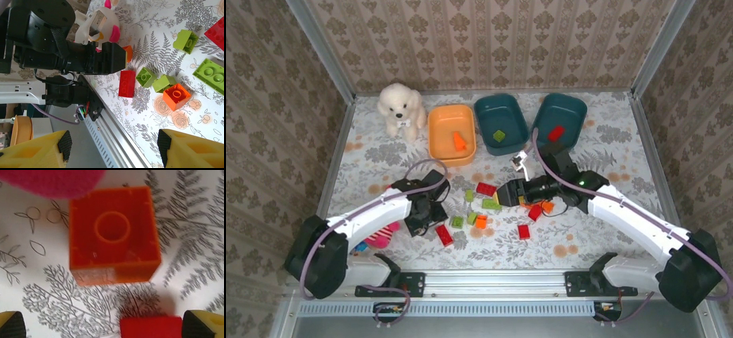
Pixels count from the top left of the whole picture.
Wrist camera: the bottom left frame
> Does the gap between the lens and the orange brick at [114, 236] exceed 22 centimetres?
No.
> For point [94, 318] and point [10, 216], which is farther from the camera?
Point [94, 318].
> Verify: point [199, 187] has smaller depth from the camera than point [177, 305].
Yes.
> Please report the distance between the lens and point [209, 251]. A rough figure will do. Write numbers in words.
Twelve centimetres.
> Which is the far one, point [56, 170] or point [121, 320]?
Point [121, 320].
